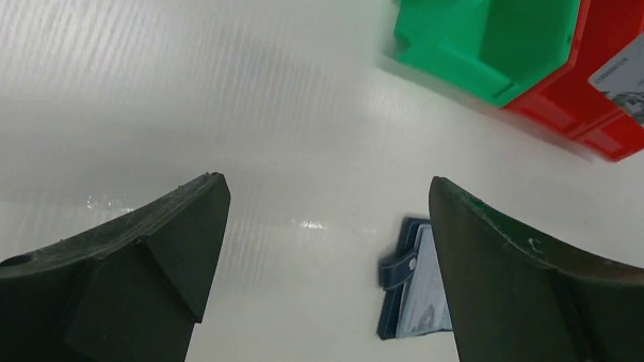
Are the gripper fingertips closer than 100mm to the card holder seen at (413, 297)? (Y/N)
N.

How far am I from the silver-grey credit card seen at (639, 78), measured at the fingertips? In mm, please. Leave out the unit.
209

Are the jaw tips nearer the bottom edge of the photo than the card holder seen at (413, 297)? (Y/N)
N.

